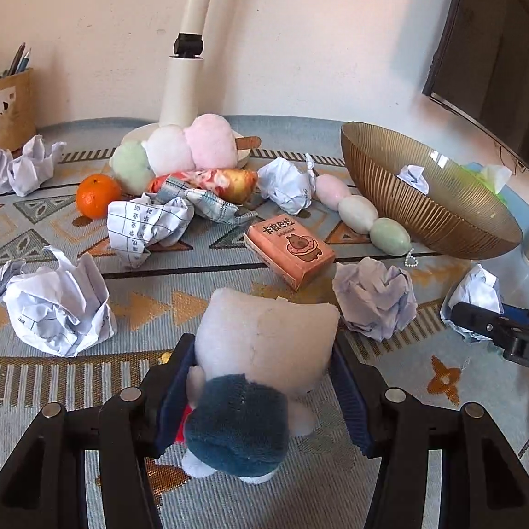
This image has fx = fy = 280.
**Question:** What's the grasp width for the small orange box at pixel (x=293, y=253)? (Unit: centimeters)
**Answer:** 5.7

**Question:** How far away from the viewer does the plush toy at pixel (x=263, y=353) sit? (Unit: centimeters)
**Answer:** 9.2

**Question:** What's the camera's distance to the small orange box at pixel (x=293, y=253)? (Unit: centimeters)
**Answer:** 19.3

**Question:** dist the small orange box at pixel (x=293, y=253) to the plush toy at pixel (x=263, y=353)? (Unit: centimeters)
**Answer:** 11.0

